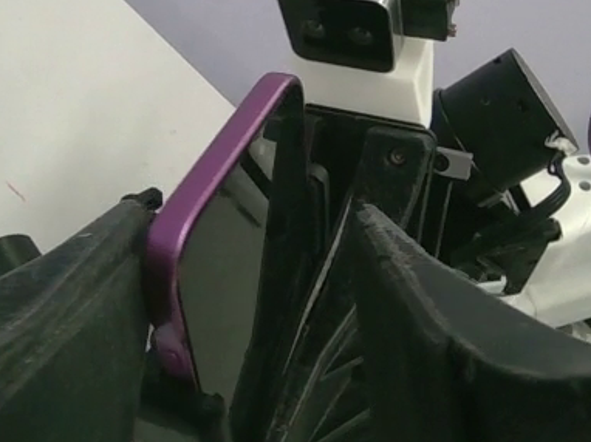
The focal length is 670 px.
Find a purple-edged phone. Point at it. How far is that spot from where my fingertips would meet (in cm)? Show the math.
Where the fingertips would meet: pixel (252, 211), depth ~ 14.9 cm
Purple-edged phone: pixel (212, 229), depth ~ 14.0 cm
Ahead = object depth - fingertip depth = 14.0 - 14.9 = -0.9 cm
Right of the fingertips ~ -0.8 cm
Down from the fingertips ~ 0.3 cm
Distance = sqrt(ahead**2 + right**2 + down**2) = sqrt((-0.9)**2 + (-0.8)**2 + 0.3**2) = 1.2 cm
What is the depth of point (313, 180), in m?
0.230
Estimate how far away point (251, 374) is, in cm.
19.1
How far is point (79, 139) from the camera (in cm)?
51.0
